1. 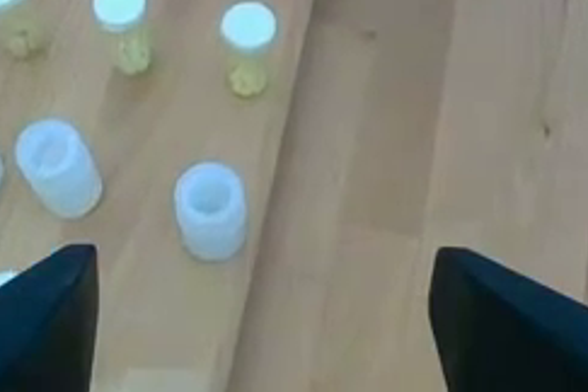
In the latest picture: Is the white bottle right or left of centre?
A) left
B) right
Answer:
A) left
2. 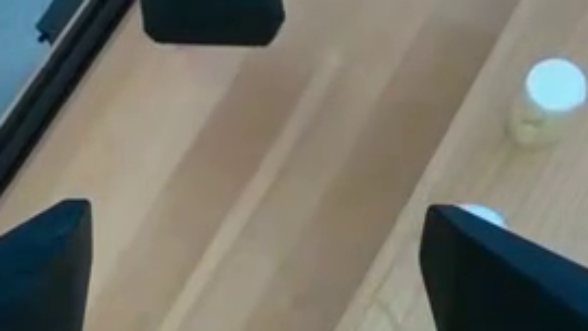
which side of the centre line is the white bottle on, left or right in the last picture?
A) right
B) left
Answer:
A) right
